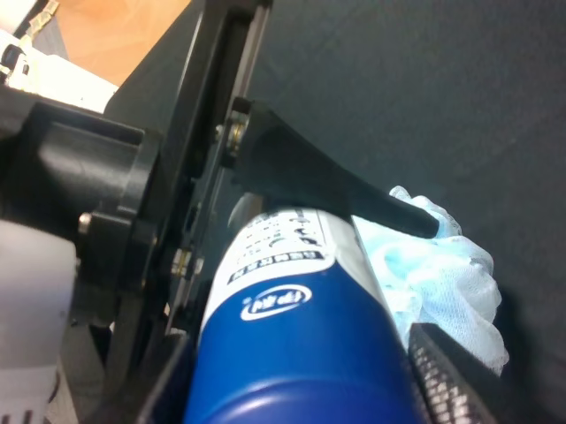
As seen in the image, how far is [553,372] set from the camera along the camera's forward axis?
0.31 meters

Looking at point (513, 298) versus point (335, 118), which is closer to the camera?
point (513, 298)

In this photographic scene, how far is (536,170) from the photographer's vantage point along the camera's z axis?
13.27 inches

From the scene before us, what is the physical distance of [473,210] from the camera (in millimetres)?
354

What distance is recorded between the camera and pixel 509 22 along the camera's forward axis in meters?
0.36

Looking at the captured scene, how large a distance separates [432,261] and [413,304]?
25mm

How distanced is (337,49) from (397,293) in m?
0.25

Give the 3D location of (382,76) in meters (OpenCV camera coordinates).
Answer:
(0.075, -0.105, 0.416)

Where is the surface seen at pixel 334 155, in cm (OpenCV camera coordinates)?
(4.0, -4.5, 42.5)

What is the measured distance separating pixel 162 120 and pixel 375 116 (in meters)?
0.25

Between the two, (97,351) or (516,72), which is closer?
(516,72)

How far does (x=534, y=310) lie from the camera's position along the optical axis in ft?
1.06

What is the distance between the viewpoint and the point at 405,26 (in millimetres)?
414

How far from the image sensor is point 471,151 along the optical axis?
14.27 inches

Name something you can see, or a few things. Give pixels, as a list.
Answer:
- can [302, 353]

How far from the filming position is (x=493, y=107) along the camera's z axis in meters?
0.36

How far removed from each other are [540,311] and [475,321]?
70 millimetres

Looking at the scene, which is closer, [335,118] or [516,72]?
[516,72]
